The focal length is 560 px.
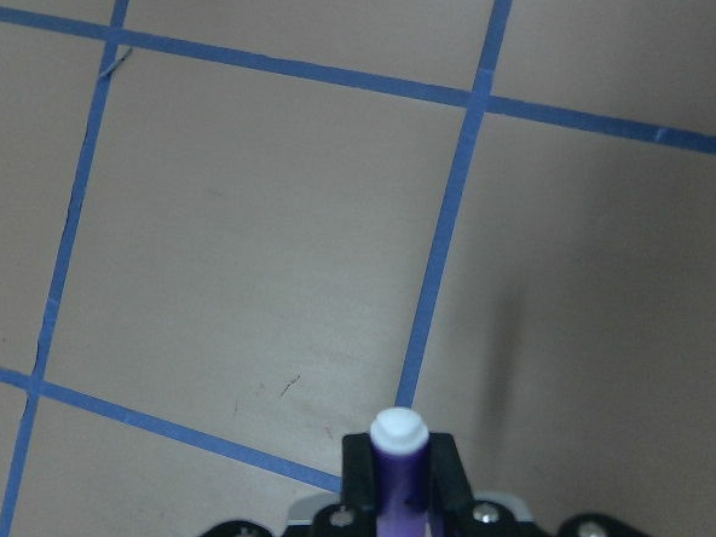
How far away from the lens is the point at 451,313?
328mm

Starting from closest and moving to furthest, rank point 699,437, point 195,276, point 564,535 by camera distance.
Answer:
point 564,535
point 699,437
point 195,276

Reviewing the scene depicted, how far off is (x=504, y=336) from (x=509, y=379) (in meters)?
0.02

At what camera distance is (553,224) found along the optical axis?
1.045ft

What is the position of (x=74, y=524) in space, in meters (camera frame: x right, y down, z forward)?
(-0.189, 0.171, 0.371)

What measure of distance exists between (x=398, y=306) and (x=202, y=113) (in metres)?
0.18

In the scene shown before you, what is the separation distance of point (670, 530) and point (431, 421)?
140 mm

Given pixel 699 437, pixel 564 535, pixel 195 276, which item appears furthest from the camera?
pixel 195 276

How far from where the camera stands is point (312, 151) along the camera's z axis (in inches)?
13.58

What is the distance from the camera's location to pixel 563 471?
1.037 feet

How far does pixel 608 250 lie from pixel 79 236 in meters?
0.33

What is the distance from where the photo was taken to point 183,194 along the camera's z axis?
0.36 meters

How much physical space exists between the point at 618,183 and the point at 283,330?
0.696 ft

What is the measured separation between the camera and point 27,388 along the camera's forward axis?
1.244ft

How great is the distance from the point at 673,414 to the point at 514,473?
0.09 metres

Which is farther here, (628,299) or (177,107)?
(177,107)

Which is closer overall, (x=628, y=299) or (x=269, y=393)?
(x=628, y=299)

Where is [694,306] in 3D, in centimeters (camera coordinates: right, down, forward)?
(18.2, 2.1, 30.5)

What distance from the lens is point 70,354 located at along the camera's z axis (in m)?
0.37

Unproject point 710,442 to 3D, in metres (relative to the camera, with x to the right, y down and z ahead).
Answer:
(0.190, 0.094, 0.302)

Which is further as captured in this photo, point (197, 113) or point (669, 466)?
point (197, 113)

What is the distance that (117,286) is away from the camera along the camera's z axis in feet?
1.21

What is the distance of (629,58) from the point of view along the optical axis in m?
0.31
